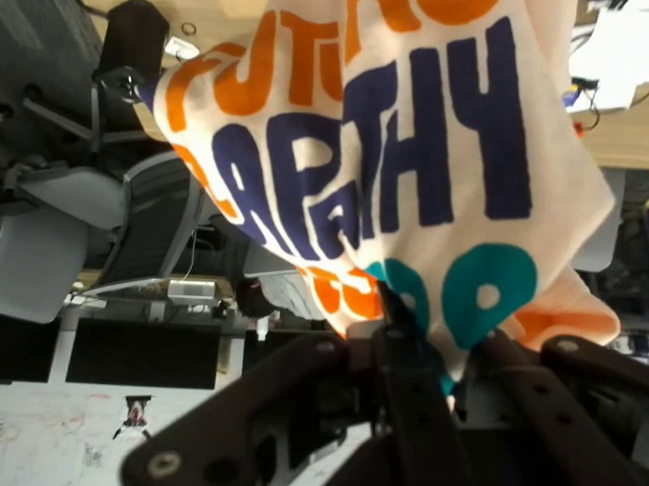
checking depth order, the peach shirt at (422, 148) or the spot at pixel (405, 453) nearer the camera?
The spot at pixel (405, 453).
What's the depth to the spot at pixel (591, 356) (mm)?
116 mm.
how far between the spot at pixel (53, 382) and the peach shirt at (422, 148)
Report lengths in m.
3.633 m.
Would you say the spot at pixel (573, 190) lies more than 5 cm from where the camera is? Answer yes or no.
Yes.
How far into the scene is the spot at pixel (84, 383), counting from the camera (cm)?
302.5 cm.
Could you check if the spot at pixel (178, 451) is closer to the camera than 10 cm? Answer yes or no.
Yes.
